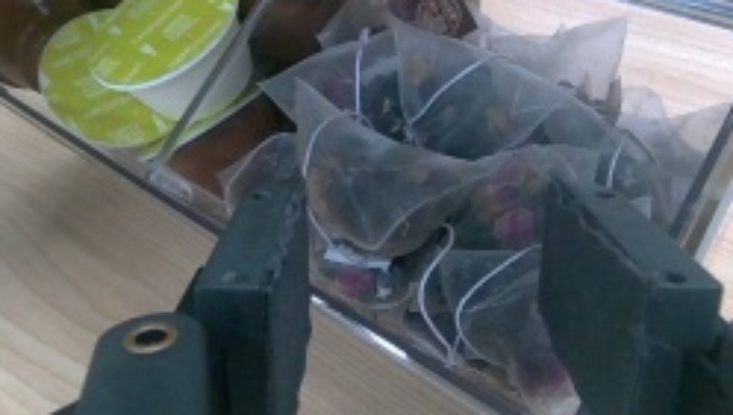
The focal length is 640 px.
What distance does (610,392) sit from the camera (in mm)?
81

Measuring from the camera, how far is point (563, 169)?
0.534 ft

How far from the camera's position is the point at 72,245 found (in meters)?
0.269

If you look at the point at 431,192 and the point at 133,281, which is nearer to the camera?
the point at 431,192

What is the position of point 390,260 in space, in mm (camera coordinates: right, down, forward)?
(6, 14, 167)

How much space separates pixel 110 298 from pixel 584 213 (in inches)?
8.11

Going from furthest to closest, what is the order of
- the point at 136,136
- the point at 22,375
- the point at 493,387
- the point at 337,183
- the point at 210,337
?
the point at 22,375
the point at 136,136
the point at 337,183
the point at 493,387
the point at 210,337

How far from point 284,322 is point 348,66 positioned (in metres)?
0.133

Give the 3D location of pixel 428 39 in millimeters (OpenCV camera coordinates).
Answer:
(18, -49, 186)

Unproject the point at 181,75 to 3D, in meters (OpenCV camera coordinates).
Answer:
(-0.055, -0.039, 0.189)

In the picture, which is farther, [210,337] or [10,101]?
[10,101]

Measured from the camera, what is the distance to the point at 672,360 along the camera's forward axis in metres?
0.074

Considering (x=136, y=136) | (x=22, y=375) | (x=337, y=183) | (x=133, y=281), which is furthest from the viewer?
(x=133, y=281)

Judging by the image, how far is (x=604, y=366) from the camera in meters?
0.083

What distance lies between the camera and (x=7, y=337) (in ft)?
0.786

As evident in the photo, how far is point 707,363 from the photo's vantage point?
71 millimetres

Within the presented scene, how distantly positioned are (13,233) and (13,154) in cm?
5.8

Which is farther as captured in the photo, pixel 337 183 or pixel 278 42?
pixel 278 42

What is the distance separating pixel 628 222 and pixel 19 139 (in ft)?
1.043

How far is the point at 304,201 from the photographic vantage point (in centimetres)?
10.4

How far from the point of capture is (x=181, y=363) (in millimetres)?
66

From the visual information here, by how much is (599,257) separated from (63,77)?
193 mm

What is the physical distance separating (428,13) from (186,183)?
9.6 centimetres
